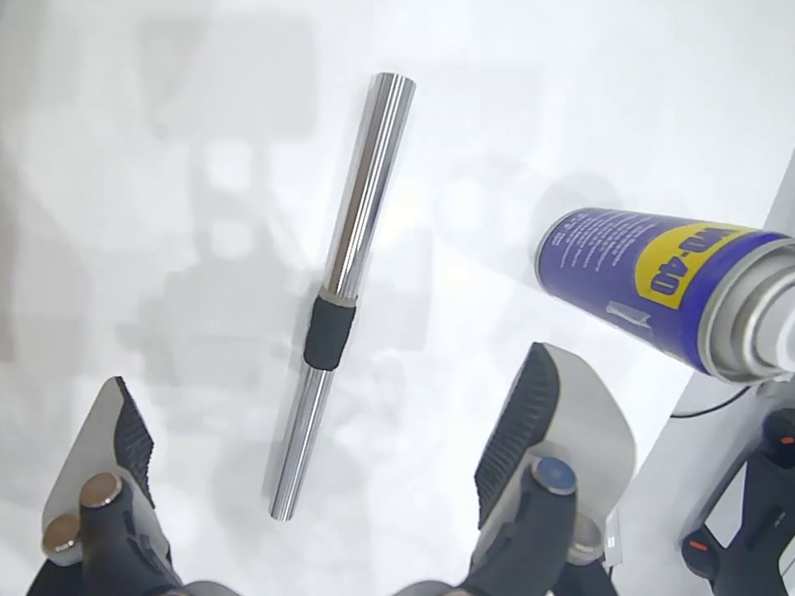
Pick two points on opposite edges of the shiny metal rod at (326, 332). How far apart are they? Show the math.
Real size ≈ 23.0 cm
Edges: (276, 519), (397, 74)
Size in the image = √((397 − 276)² + (519 − 74)²) = 461 px
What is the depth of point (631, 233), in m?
0.143
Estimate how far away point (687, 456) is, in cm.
102.0
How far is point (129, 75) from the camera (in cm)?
15.2
